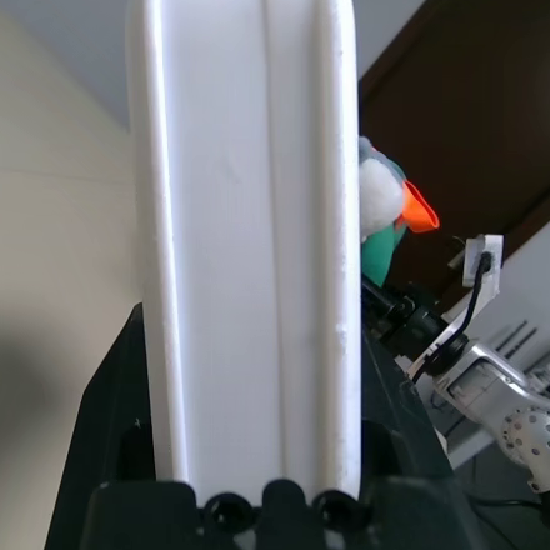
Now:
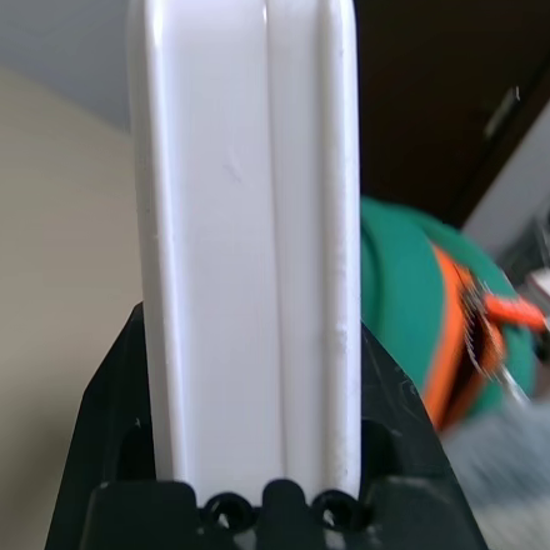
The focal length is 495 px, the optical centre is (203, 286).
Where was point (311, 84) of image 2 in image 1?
moved
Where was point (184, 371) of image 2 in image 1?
moved
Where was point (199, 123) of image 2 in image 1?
moved
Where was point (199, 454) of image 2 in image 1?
moved
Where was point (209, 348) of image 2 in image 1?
moved
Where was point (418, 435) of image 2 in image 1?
on the gripper
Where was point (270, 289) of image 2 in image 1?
moved
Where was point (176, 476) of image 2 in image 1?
on the gripper
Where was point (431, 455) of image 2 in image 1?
on the gripper
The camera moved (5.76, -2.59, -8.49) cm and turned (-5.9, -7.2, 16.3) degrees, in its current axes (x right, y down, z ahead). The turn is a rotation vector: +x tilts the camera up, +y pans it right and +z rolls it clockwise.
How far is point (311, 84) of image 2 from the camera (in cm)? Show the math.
Same point in image 1: it moved, so can't triangulate
Depth ~ 6.1 cm
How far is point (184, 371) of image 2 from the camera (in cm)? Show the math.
Same point in image 1: it moved, so can't triangulate
Depth ~ 6.3 cm
